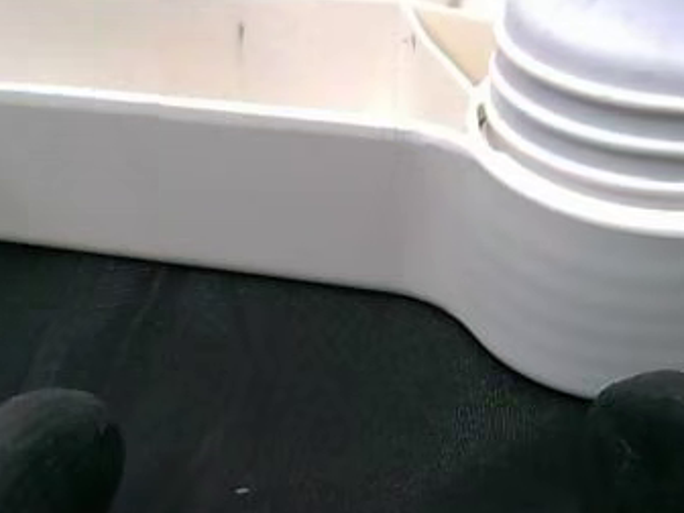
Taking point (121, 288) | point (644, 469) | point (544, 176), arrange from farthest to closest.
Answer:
point (121, 288), point (544, 176), point (644, 469)

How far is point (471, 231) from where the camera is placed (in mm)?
137

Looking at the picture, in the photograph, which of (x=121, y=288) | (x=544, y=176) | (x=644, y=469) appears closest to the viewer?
(x=644, y=469)

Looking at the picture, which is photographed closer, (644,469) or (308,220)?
(644,469)

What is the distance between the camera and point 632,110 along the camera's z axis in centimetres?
11.0

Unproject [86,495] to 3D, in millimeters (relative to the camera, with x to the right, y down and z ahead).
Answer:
(-27, 25, 83)

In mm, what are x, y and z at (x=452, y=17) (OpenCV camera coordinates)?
(18, -40, 142)

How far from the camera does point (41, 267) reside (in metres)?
0.174

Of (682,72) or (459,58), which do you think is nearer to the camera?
(682,72)

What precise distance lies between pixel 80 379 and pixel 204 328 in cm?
2.6

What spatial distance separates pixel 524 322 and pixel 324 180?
4.2cm

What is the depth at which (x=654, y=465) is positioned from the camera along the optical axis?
0.086 meters

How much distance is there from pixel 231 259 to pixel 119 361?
31mm

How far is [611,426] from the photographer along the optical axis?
0.317ft

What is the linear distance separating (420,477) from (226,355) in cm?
4.4

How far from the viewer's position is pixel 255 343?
0.156 meters

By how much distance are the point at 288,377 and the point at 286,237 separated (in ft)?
0.091

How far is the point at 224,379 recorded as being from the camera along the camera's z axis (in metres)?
0.149

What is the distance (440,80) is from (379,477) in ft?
0.221

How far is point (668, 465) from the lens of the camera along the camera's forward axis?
0.275 ft

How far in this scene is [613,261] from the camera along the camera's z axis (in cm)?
12.1

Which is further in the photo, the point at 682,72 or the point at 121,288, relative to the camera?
the point at 121,288

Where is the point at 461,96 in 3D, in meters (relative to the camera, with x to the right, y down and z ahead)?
(0.019, -0.026, 0.139)
